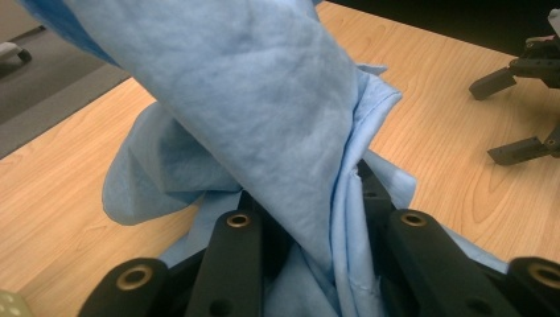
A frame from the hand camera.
Is the spot at pixel (x=478, y=192) nearer the camera than the spot at pixel (x=359, y=245) is? Reply YES or NO.
NO

Please report the distance between the lens and the spot at pixel (x=276, y=194).
7.3 cm

So how far away from us is the spot at pixel (x=46, y=295) in this picture?
24.8 cm

The spot at pixel (x=247, y=64) closer than the spot at pixel (x=74, y=160)? Reply YES or NO.
YES

how far apart the spot at pixel (x=46, y=295) and the spot at pixel (x=478, y=192)
40.4 cm

Need depth of the spot at pixel (x=515, y=280) from the camera.
5.7 cm

